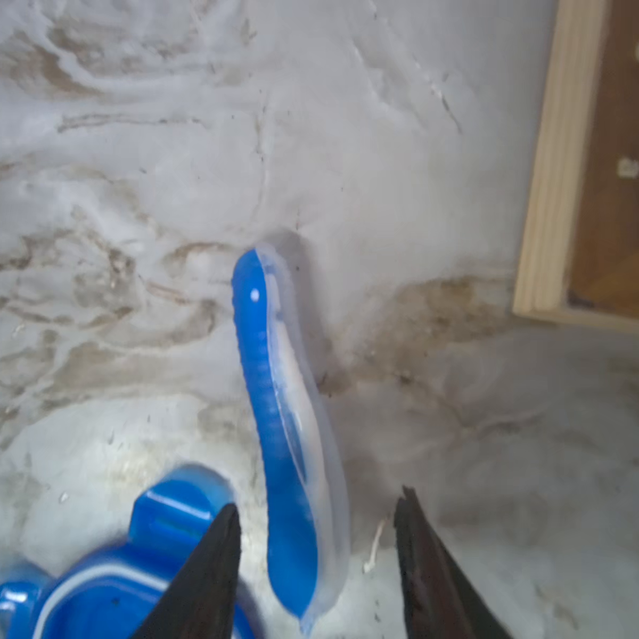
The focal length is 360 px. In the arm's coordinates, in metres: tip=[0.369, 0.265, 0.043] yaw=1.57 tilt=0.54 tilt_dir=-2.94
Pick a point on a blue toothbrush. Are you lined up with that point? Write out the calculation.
Blue toothbrush: pixel (285, 421)
Going straight down, the gripper lands at: (323, 512)
Error right in the picture ≈ -0.011 m
Error up in the picture ≈ 0.023 m
Picture right, in the arm's axes = (cos(yaw), sin(yaw)) = (cos(1.57), sin(1.57)) = (0.001, 1.000)
Picture up, in the arm's axes = (-sin(yaw), cos(yaw)) = (-1.000, 0.001)
Move = error right · picture right + error up · picture up = -0.011 · (0.001, 1.000) + 0.023 · (-1.000, 0.001) = (-0.023, -0.011) m
Goal = tip + move = (0.369, 0.265) + (-0.023, -0.011) = (0.346, 0.254) m
Length of the move = √((-0.023)² + (-0.011)²) = 0.025 m
Lined up (within 0.02 m)? 0.025 ≥ 0.02, so no
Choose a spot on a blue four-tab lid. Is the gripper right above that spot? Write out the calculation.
Blue four-tab lid: pixel (124, 586)
Going straight down, the gripper lands at: (323, 512)
Error right in the picture ≈ -0.067 m
Error up in the picture ≈ -0.031 m
Picture right, in the arm's axes = (cos(yaw), sin(yaw)) = (cos(1.57), sin(1.57)) = (0.001, 1.000)
Picture up, in the arm's axes = (-sin(yaw), cos(yaw)) = (-1.000, 0.001)
Move = error right · picture right + error up · picture up = -0.067 · (0.001, 1.000) + (-0.031) · (-1.000, 0.001) = (0.031, -0.067) m
Goal = tip + move = (0.369, 0.265) + (0.031, -0.067) = (0.400, 0.198) m
Length of the move = √(0.031² + (-0.067)²) = 0.074 m
Lined up (within 0.02 m)? 0.074 ≥ 0.02, so no
